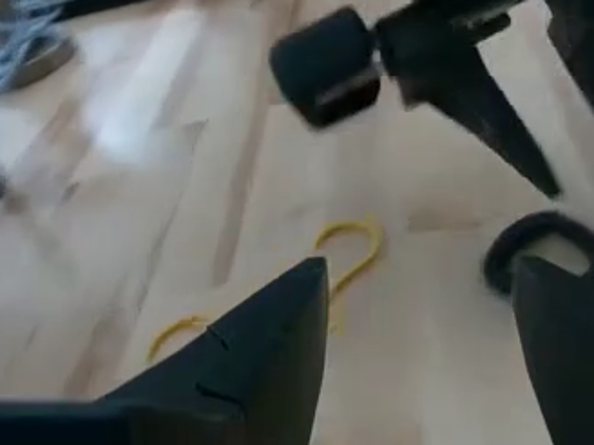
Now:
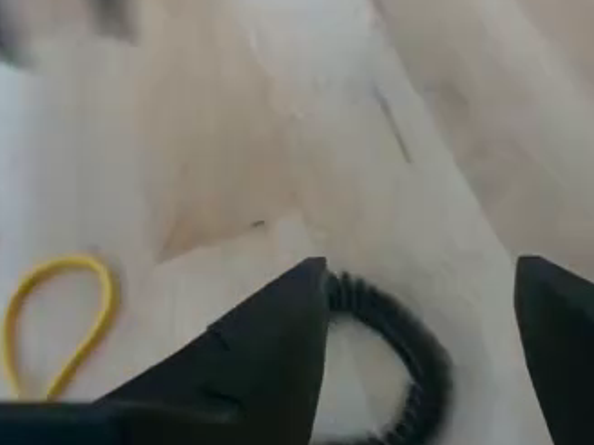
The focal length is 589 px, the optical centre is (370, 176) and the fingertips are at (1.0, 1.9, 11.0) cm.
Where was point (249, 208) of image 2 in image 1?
[467, 215]
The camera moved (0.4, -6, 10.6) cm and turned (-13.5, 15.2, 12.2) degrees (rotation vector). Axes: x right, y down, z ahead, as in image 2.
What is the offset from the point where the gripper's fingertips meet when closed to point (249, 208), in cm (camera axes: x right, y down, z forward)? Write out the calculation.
Match in image 1: (467, 215)
Lens distortion: small
With the camera's turn undone = (467, 215) rotated by (13.5, -15.2, -12.2) degrees = (301, 71)
Shift in y = 71 − 208 = -137 px
Pixels from centre = 71 − 176 = -105 px
Depth = (focal length × move down − pixels from centre × move ahead) / shift = (589 × (-6) − (-105) × 10.6) / (-137) = (-3534 − (-1113)) / (-137) = -2421 / (-137) = 17.7 cm
Right of the camera = (x − centre x) × depth / focal length = (249 − 370) × 17.7 / 589 = -3.6 cm
Down from the camera = (y − centre y) × depth / focal length = (208 − 176) × 17.7 / 589 = 1.0 cm
Offset = (right, down, depth) − fingertips = (-3.6, 1.0, 17.7) − (1.0, 1.9, 11.0) = (-4.6, -0.9, 6.7) cm
Is that point where the fingertips would close? no
